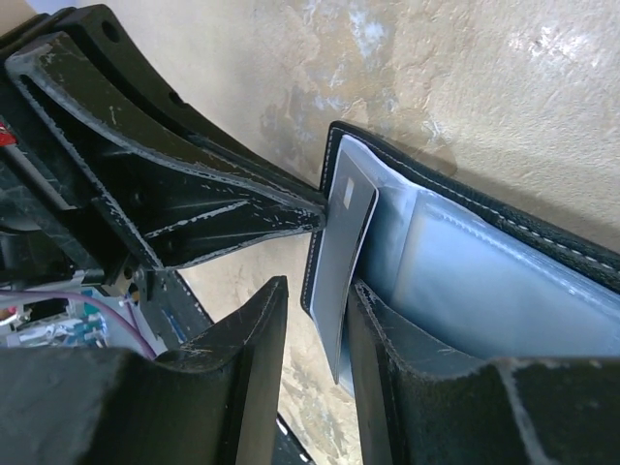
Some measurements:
Relative to the camera, the surface at (27, 298) sits at a depth of 41 cm.
From the viewpoint of this photo, the surface at (337, 42) is 16 cm away.
For the surface at (324, 175) versus the surface at (49, 92), the deeper object is the surface at (324, 175).
As for the surface at (69, 327) and the surface at (560, 386), the farther away is the surface at (69, 327).
The camera is separated from the surface at (573, 261) by 10 cm.
The direct distance between the surface at (324, 175) and the surface at (49, 92) works out to 11 cm.
From the surface at (69, 327) to the surface at (337, 42) it is 80 cm.
